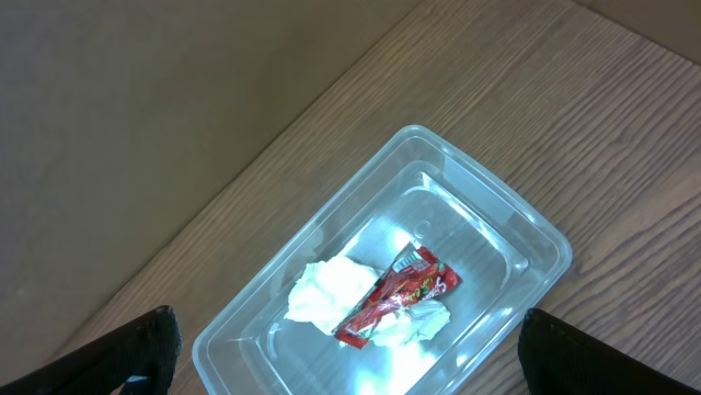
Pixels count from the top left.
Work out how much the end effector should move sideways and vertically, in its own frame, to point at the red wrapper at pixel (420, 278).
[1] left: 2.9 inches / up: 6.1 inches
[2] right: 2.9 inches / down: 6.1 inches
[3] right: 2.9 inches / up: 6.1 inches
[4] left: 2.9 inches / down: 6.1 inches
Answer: [2] right: 2.9 inches / down: 6.1 inches
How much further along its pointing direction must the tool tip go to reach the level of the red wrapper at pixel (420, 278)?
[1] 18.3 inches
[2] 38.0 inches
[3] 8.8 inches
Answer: [3] 8.8 inches
